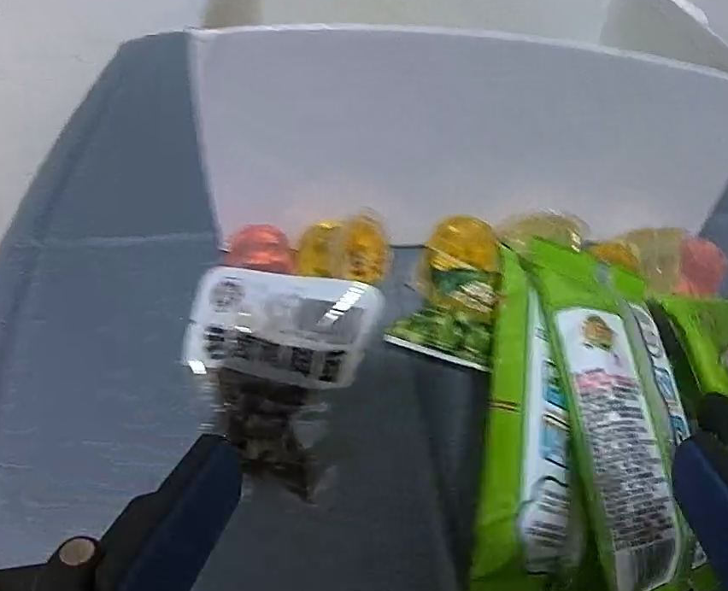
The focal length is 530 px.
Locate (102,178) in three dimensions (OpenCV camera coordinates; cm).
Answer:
(-17.4, -7.4, 30.7)

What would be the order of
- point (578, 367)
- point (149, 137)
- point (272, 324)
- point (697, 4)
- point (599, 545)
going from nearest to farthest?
point (599, 545) → point (578, 367) → point (272, 324) → point (149, 137) → point (697, 4)

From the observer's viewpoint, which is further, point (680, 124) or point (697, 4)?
point (697, 4)

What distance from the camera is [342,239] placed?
0.768 ft

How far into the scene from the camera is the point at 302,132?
214mm

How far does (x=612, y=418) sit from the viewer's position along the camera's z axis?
0.523 feet

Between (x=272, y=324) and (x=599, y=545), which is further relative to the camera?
(x=272, y=324)

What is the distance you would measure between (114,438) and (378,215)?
16.1 centimetres

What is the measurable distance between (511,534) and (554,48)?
0.596ft

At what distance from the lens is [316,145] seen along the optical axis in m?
0.220

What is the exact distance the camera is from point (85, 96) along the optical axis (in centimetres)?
38.2

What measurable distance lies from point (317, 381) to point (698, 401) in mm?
157

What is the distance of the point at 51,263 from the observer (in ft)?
0.855

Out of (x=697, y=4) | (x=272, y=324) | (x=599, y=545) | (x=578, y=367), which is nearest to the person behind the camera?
(x=599, y=545)

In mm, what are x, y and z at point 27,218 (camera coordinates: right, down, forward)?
(-218, -46, 284)

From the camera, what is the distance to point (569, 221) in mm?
246

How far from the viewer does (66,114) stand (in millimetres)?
506

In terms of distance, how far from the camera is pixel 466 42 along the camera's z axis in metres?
0.183

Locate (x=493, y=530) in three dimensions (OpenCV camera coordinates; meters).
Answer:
(0.038, 0.074, 0.149)

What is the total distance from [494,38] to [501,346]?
118 mm

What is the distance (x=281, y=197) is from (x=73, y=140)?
0.216 meters

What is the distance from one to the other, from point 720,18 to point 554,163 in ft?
1.554

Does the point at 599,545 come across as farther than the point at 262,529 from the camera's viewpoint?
No
